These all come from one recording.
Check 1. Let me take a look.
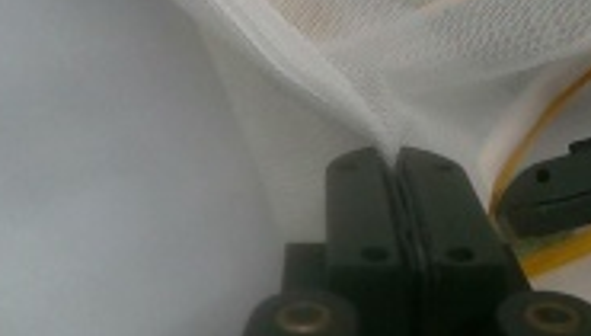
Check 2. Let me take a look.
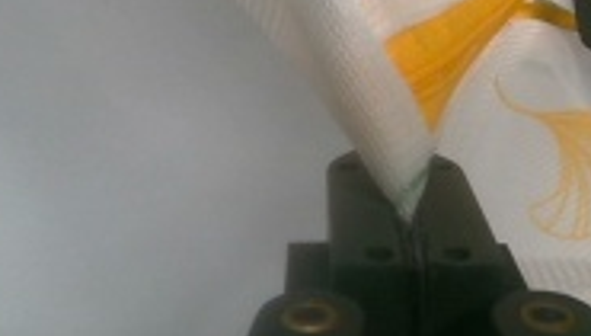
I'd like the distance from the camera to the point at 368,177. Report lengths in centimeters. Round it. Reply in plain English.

Roughly 11 centimetres.

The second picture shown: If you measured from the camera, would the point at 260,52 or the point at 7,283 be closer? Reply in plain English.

I'd say the point at 7,283.

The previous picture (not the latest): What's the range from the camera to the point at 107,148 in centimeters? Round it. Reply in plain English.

Around 15 centimetres.

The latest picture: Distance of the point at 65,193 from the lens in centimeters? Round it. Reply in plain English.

It's 16 centimetres away.

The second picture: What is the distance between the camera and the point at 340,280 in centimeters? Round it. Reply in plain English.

8 centimetres, roughly.

